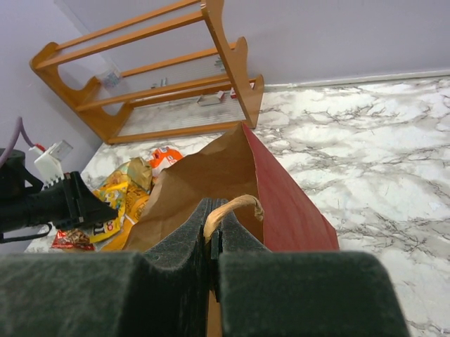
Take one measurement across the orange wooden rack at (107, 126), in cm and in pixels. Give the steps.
Physical span ≈ 51.0 cm
Opposite edges: (46, 84), (246, 60)
Span in pixels = √((246 − 46)² + (84 − 60)²) = 201 px
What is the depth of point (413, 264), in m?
0.394
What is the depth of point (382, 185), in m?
0.482
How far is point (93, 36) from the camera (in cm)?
66.1
